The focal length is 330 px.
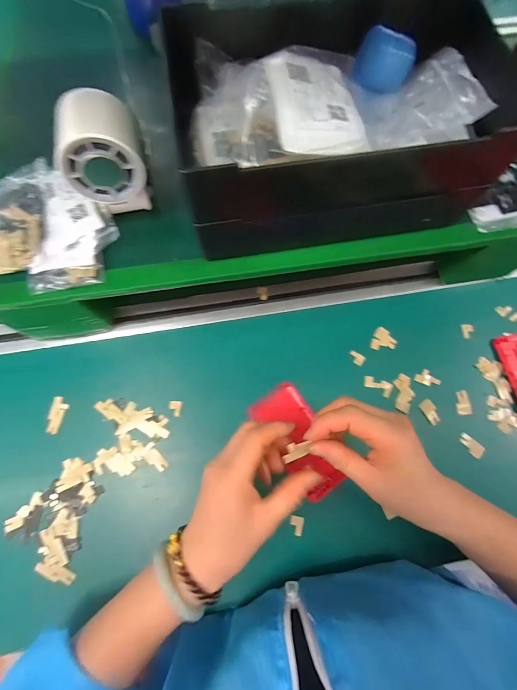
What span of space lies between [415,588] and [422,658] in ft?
0.212

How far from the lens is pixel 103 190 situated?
0.276 metres

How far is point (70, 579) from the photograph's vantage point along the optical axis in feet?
1.079

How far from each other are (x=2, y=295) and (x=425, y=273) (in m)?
0.475

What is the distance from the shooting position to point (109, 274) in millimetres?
300

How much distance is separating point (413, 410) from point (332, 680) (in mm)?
265

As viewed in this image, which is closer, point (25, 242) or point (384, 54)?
point (384, 54)

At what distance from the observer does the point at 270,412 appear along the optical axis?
0.372m

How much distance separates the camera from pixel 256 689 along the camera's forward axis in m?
0.199

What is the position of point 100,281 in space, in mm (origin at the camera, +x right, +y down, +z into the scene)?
(-142, -57, 295)

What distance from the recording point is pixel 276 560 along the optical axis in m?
0.344

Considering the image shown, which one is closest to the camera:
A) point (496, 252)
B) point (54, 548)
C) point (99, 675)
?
point (99, 675)

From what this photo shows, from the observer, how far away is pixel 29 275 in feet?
0.987

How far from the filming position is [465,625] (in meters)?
0.216

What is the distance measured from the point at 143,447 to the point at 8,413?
3.705 ft

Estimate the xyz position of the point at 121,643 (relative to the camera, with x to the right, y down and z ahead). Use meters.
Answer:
(-0.104, 0.226, 0.248)

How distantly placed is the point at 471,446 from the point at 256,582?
0.279 metres

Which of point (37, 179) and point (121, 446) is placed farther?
point (121, 446)

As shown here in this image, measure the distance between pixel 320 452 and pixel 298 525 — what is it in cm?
13.8

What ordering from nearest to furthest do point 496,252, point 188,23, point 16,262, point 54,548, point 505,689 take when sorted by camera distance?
point 505,689
point 188,23
point 16,262
point 54,548
point 496,252

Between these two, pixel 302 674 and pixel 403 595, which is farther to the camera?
pixel 403 595

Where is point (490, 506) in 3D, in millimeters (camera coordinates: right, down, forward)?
(193, 134, 272)

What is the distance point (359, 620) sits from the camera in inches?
9.01
